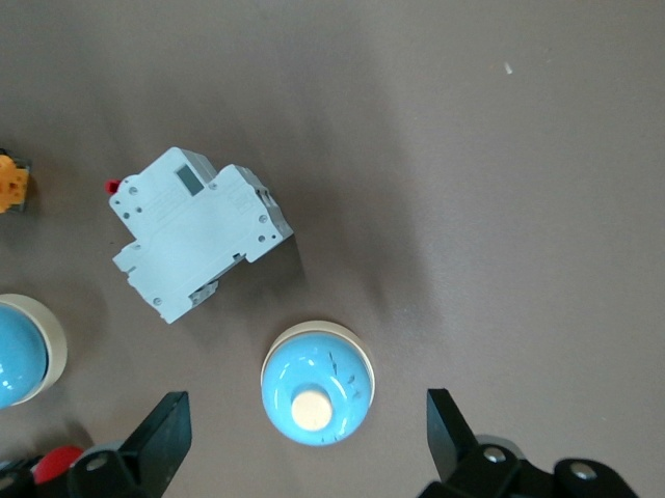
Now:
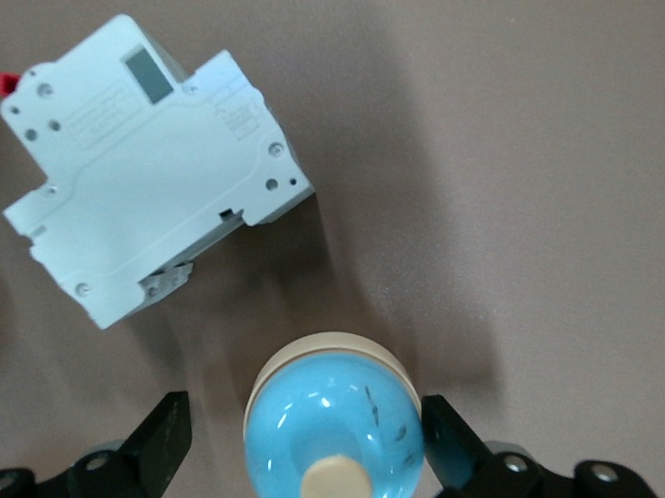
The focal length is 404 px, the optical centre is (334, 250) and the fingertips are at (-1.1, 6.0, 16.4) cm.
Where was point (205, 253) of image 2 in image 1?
[226, 275]
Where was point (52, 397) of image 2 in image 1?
[134, 368]
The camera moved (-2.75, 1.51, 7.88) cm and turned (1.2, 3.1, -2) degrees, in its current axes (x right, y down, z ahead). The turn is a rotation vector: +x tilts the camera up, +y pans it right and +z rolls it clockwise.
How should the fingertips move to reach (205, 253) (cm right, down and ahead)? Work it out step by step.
Match in image 1: (226, 275)
Lens distortion: small
With the camera's turn undone = (226, 275) rotated by (-1.2, -3.1, 2) degrees = (201, 280)
Shift in y = 280 - 253 = 27 px
Pixels from centre = 280 - 250 = 30 px
Depth = (focal length * move down - pixels from centre * move ahead) / shift = (404 * 1.51 - 30 * 7.88) / 27 = (610.04 - 236.4) / 27 = 373.64 / 27 = 13.8 cm
Right of the camera = (x - centre x) * depth / focal length = (205 - 334) * 13.8 / 404 = -4.4 cm
Down from the camera = (y - centre y) * depth / focal length = (253 - 250) * 13.8 / 404 = 0.1 cm
From the fingertips = (right, down, depth) - fingertips = (-4.4, 0.1, 13.8) - (-1.1, 6.0, 16.4) = (-3.3, -5.9, -2.6) cm
Between the fingers? no
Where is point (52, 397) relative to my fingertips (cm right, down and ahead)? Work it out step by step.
Match in image 1: (134, 368)
Lens distortion: small
With the camera's turn undone = (134, 368) rotated by (-1.2, -3.1, 2) degrees = (100, 373)
Shift in x = 100 - 52 = 48 px
Pixels from centre = 100 - 334 = -234 px
Depth = (focal length * move right - pixels from centre * move ahead) / shift = (404 * (-2.75) - (-234) * 7.88) / 48 = (-1111 - (-1843.92)) / 48 = 732.92 / 48 = 15.3 cm
Right of the camera ~ -10.9 cm
Down from the camera ~ 5.6 cm
From the fingertips = (right, down, depth) - fingertips = (-10.9, 5.6, 15.3) - (-1.1, 6.0, 16.4) = (-9.8, -0.4, -1.1) cm
Between the fingers? no
